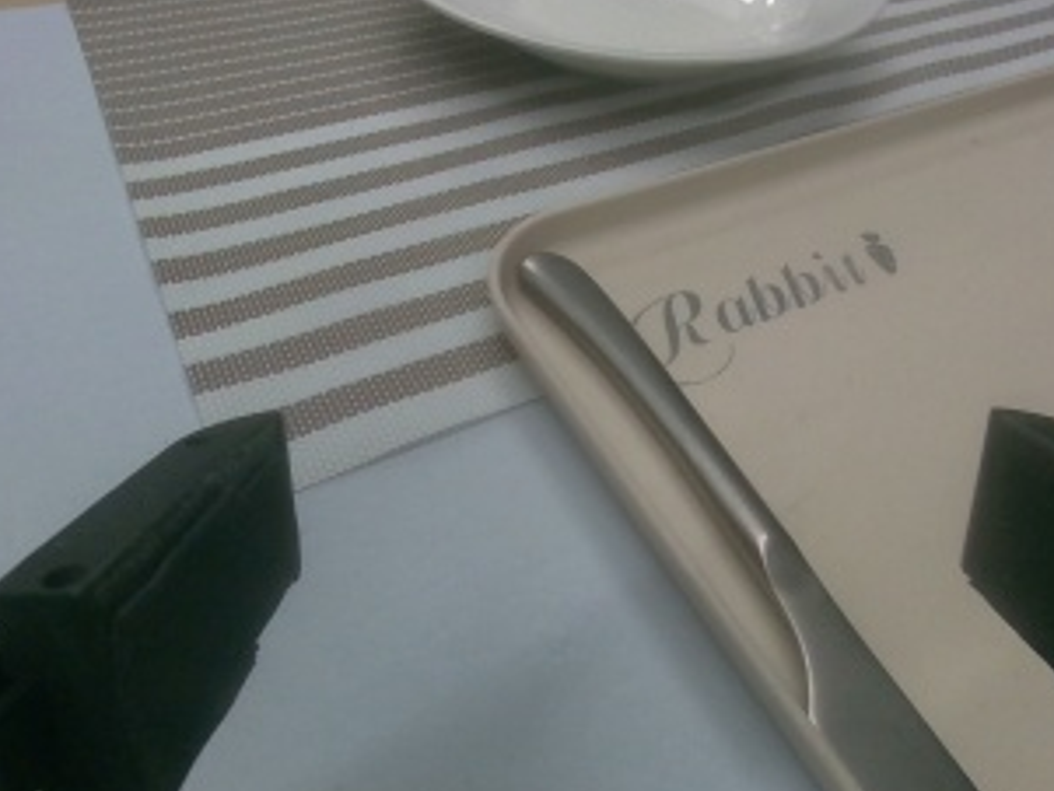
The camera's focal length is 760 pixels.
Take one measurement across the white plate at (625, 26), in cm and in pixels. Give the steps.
Physical span: about 14.1 cm
Edge pixels: (470, 28), (863, 28)
Span in pixels = 863 - 470 = 393 px
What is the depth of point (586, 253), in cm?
23.0
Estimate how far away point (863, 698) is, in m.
0.15
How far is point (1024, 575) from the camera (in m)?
0.09
